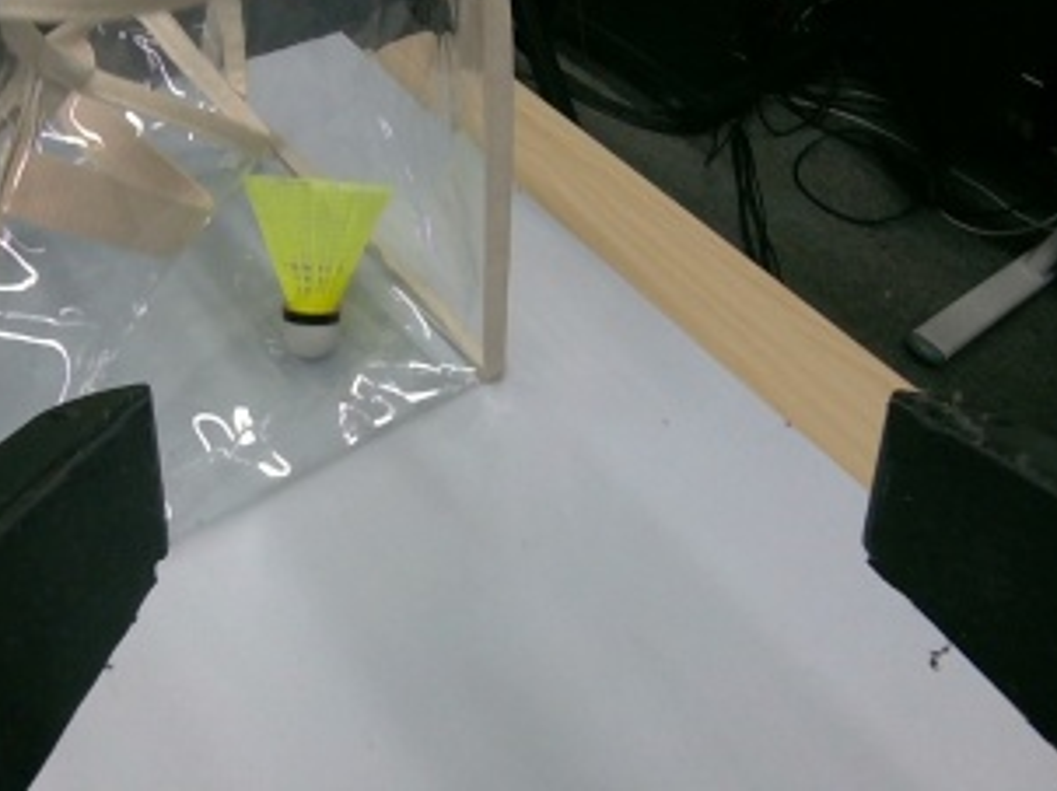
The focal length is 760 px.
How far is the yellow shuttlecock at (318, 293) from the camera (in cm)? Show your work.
Real size ≈ 7.9 cm
Edges: (318, 180), (318, 355)
Apparent size = 355 - 180 = 175 px
Distance = focal length · real size / apparent size = 760 · 7.9 / 175 = 34.3 cm
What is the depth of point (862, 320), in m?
1.300
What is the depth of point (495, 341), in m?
0.341
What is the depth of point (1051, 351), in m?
1.281
